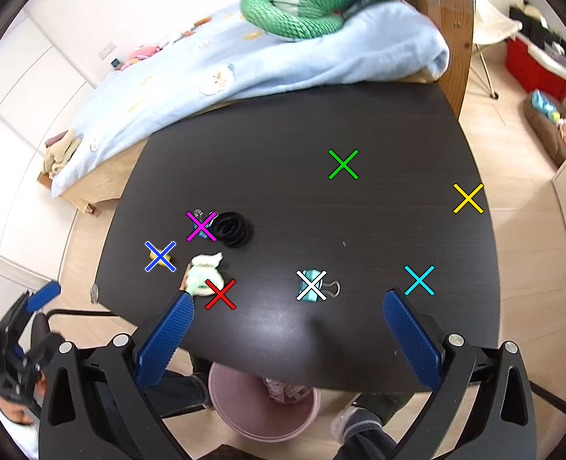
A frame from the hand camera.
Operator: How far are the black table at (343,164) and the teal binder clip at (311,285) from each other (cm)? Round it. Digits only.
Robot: 13
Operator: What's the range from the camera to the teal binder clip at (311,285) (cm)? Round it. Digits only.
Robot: 19
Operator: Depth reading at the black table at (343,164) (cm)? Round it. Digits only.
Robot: 24
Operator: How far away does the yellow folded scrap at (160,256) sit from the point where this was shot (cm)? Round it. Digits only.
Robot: 25
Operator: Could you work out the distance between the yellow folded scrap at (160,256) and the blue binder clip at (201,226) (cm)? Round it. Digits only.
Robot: 7
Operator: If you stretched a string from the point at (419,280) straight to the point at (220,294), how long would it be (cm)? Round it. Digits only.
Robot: 19
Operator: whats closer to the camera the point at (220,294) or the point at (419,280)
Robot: point at (419,280)
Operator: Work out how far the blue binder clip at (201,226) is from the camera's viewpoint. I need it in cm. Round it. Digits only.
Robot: 26
